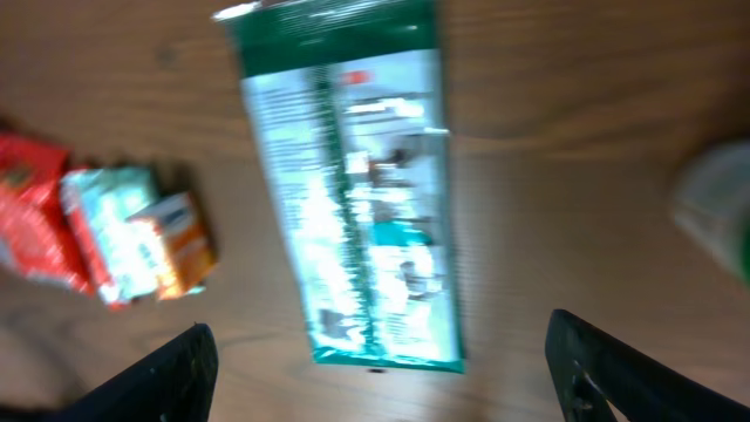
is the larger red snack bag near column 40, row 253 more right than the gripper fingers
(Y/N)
N

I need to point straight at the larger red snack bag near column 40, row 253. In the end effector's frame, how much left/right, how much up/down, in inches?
left: 13 inches / down: 5 inches

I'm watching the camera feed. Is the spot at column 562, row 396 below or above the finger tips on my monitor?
below

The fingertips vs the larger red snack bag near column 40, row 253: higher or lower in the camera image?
lower

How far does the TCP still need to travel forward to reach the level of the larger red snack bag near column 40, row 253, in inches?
9 inches

